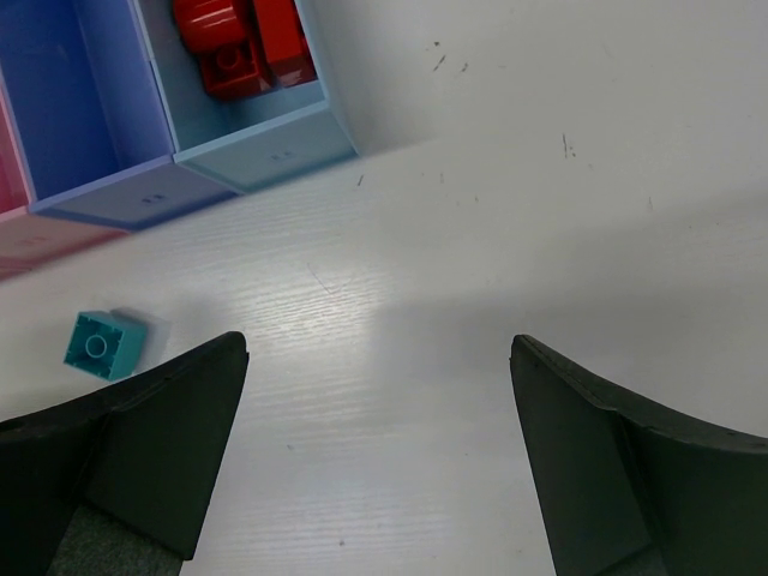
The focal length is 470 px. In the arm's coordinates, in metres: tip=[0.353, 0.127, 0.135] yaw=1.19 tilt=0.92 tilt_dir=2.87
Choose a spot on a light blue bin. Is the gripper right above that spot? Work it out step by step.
Light blue bin: at (258, 150)
Going straight down, the gripper lands at: (416, 327)
Error right in the image ≈ -0.069 m
Error up in the image ≈ 0.086 m
Image right, in the arm's axes = (cos(yaw), sin(yaw)) = (cos(1.19), sin(1.19)) = (0.372, 0.928)
Image up, in the arm's axes = (-sin(yaw), cos(yaw)) = (-0.928, 0.372)
Move = error right × image right + error up × image up = -0.069 × (0.372, 0.928) + 0.086 × (-0.928, 0.372) = (-0.105, -0.032) m
Target = tip + move = (0.353, 0.127) + (-0.105, -0.032) = (0.248, 0.095) m
Distance to move = √((-0.105)² + (-0.032)²) = 0.110 m
Lined up (within 0.02 m)? 0.110 ≥ 0.02, so no
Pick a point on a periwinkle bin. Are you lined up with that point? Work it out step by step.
Periwinkle bin: at (72, 108)
Going straight down, the gripper lands at: (416, 327)
Error right in the image ≈ -0.189 m
Error up in the image ≈ 0.123 m
Image right, in the arm's axes = (cos(yaw), sin(yaw)) = (cos(1.19), sin(1.19)) = (0.372, 0.928)
Image up, in the arm's axes = (-sin(yaw), cos(yaw)) = (-0.928, 0.372)
Move = error right × image right + error up × image up = -0.189 × (0.372, 0.928) + 0.123 × (-0.928, 0.372) = (-0.184, -0.130) m
Target = tip + move = (0.353, 0.127) + (-0.184, -0.130) = (0.169, -0.003) m
Distance to move = √((-0.184)² + (-0.130)²) = 0.225 m
Lined up (within 0.02 m)? 0.225 ≥ 0.02, so no
